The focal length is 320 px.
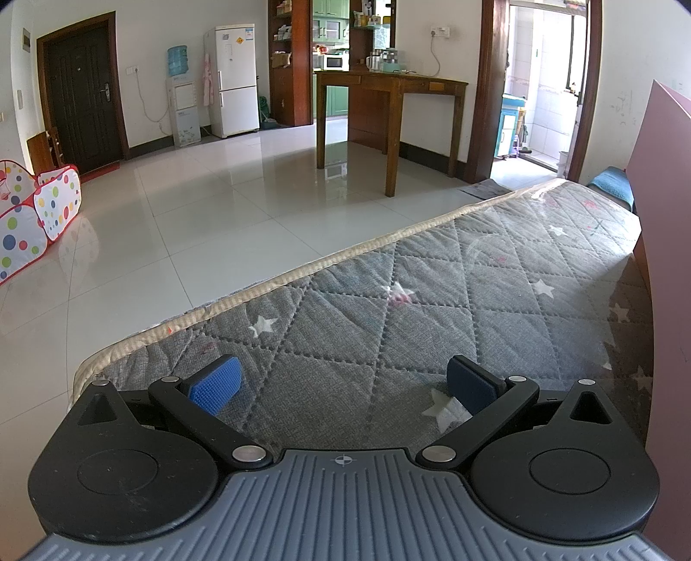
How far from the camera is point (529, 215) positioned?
317mm

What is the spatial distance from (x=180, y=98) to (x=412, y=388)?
4.49 metres

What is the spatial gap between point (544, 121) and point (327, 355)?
4.48m

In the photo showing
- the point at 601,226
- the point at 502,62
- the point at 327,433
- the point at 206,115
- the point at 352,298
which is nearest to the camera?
the point at 327,433

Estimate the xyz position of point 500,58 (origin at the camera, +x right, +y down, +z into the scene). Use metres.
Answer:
(1.152, -1.705, 1.748)

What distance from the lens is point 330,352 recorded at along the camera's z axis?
170 millimetres

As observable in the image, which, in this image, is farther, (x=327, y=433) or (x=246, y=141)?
(x=246, y=141)

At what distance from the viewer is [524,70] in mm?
2772

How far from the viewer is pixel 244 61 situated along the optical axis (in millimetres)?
3223

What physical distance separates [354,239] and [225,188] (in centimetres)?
118.1

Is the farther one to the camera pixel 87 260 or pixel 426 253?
pixel 87 260

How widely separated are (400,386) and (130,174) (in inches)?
144.86

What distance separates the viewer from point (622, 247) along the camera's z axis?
0.28 meters

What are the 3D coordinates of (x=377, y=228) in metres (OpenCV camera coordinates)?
(0.173, -0.321, 1.703)

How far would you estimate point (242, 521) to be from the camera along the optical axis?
0.04 m

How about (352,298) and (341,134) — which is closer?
(352,298)

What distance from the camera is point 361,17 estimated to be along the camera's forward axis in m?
2.55

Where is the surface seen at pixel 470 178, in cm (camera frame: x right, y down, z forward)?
(96.9, -85.3, 227.1)

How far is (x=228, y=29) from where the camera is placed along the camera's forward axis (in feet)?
9.44

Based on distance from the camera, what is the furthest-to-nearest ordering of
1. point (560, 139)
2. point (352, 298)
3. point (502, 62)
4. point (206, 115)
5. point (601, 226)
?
point (206, 115) → point (560, 139) → point (502, 62) → point (601, 226) → point (352, 298)

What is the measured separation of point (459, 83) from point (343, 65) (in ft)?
8.17

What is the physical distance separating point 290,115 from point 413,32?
7.022ft

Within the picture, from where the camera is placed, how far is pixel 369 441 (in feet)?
0.43
